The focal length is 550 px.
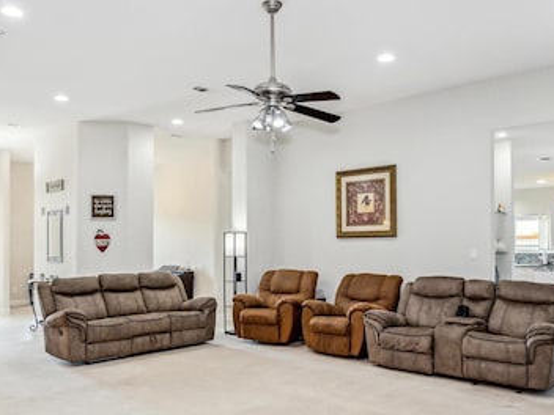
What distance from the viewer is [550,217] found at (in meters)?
12.4

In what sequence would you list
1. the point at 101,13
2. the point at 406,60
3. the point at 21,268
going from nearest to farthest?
the point at 101,13
the point at 406,60
the point at 21,268

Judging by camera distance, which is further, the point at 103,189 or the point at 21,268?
the point at 21,268

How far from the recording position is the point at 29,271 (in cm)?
1116

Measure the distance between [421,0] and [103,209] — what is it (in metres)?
5.66

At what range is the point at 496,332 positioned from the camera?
5.24m

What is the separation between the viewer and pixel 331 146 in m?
7.71

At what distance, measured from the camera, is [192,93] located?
6790 mm

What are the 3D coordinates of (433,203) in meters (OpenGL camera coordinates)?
(1.86, 0.04, -6.62)

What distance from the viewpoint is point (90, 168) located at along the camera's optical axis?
8227mm

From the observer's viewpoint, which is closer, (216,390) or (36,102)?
(216,390)

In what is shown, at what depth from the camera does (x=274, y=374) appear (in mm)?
5204

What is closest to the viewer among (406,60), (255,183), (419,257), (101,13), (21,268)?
(101,13)

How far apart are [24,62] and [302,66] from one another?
276 centimetres

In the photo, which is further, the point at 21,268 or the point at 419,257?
the point at 21,268

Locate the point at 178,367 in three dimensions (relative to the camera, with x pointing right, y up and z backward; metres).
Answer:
(-1.00, -1.63, -5.52)

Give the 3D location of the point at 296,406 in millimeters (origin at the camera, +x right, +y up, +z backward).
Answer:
(151, -1533, -4166)

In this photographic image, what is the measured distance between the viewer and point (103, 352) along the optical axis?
5696 mm

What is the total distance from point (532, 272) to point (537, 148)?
9.60 ft

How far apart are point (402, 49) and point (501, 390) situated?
3.17 metres

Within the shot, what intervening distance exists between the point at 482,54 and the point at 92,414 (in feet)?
15.2

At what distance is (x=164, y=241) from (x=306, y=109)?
7.23 m

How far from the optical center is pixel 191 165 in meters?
11.1
